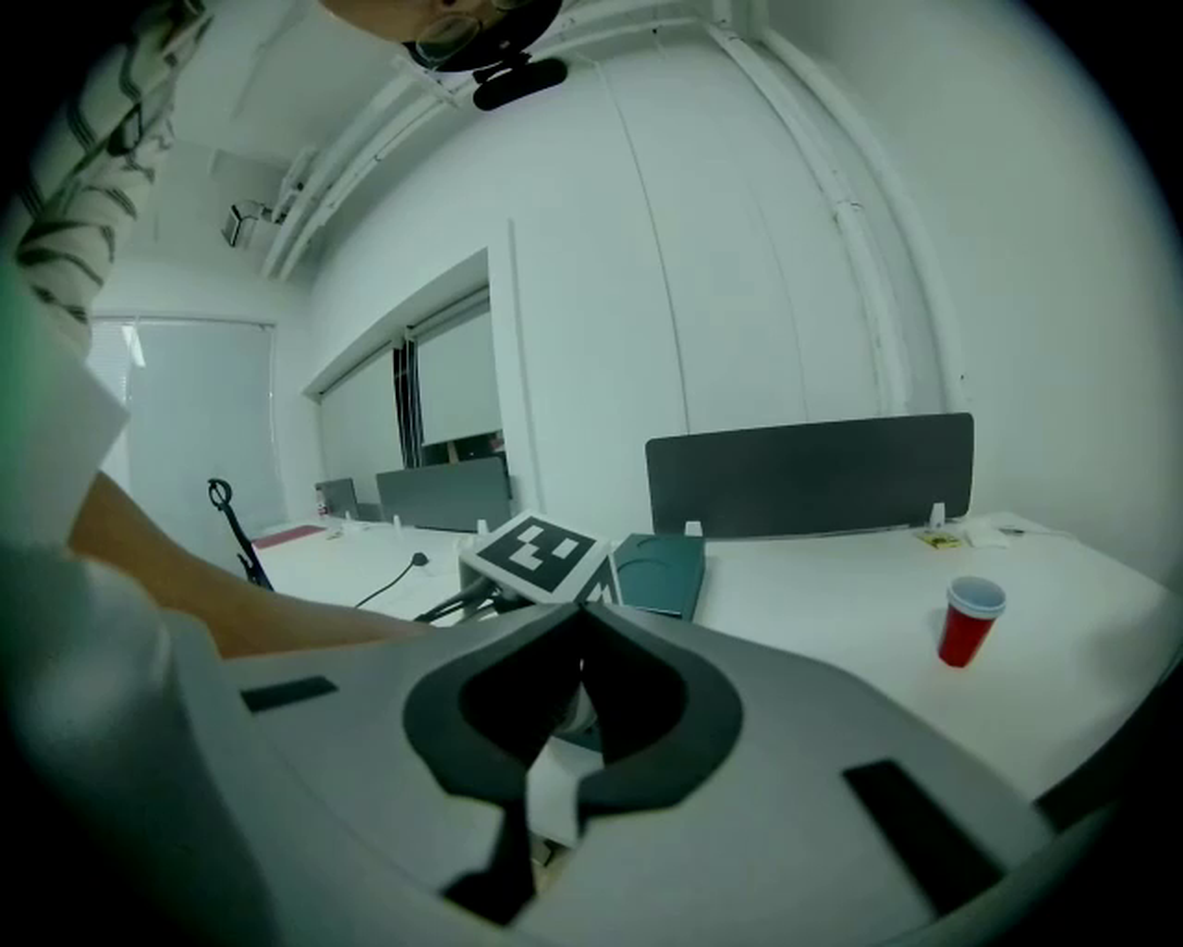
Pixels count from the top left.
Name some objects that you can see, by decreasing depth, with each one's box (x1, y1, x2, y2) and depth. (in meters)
dark gray desk divider: [316, 477, 360, 520]; 1.366 m
dark gray desk divider: [377, 457, 510, 533]; 0.947 m

